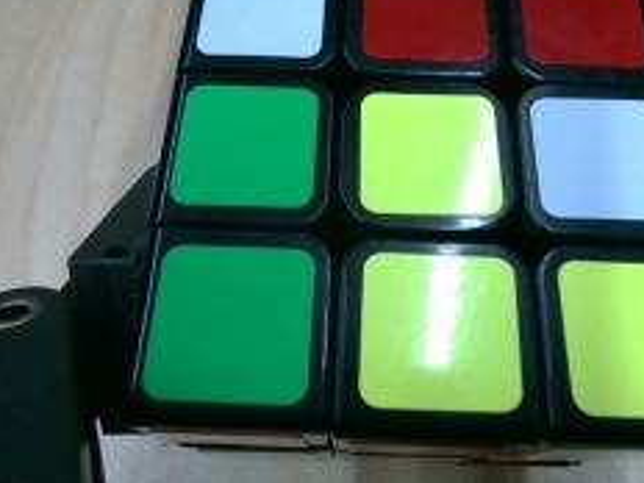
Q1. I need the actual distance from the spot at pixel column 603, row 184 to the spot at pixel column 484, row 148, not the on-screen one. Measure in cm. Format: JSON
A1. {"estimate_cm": 1.6}

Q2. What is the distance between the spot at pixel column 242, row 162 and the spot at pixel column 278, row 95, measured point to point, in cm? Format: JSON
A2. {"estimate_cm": 1.1}

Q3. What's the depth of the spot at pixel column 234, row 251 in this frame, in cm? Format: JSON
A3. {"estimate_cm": 7.4}

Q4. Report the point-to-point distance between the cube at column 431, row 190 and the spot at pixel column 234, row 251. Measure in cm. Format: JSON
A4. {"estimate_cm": 2.6}

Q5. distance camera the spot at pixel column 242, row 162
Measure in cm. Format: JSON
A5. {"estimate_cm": 7.9}

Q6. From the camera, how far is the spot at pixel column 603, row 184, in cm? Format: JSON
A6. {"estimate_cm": 7.4}

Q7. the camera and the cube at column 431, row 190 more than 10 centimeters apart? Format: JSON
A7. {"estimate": false}

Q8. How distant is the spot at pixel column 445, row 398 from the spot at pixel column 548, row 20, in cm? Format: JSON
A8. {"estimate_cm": 5.5}

